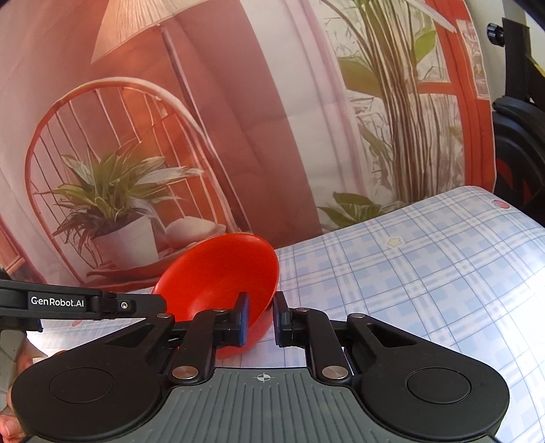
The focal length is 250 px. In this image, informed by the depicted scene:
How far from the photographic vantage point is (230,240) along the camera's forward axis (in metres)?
0.205

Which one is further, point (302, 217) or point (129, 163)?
point (302, 217)

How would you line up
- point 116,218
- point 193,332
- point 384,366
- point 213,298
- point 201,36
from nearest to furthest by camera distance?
1. point 384,366
2. point 193,332
3. point 213,298
4. point 201,36
5. point 116,218

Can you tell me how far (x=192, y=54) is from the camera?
271 millimetres

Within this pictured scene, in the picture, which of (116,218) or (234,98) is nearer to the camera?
(234,98)

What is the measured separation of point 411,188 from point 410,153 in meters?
0.065

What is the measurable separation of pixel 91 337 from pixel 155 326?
0.304m

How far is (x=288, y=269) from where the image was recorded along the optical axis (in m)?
0.268

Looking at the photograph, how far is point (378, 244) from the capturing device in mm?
243

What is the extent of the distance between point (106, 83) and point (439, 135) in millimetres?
531

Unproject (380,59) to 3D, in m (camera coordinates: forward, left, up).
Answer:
(0.269, -0.173, 0.256)

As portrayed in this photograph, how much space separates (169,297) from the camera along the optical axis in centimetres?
19.9

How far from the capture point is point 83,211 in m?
0.393

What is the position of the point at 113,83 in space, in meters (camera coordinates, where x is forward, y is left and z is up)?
(0.280, 0.219, 0.228)

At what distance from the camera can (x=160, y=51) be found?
0.264 meters

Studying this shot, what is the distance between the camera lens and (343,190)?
39.2 cm

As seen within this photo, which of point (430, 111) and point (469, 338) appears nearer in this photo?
point (469, 338)

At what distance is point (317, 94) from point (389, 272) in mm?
255

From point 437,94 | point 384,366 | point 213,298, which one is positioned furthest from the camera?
point 437,94

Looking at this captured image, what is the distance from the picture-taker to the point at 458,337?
12.8 cm

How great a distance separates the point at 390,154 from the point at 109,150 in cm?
44.7

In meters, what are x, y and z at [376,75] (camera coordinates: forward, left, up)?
(0.286, -0.168, 0.234)

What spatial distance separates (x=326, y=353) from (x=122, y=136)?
397 mm
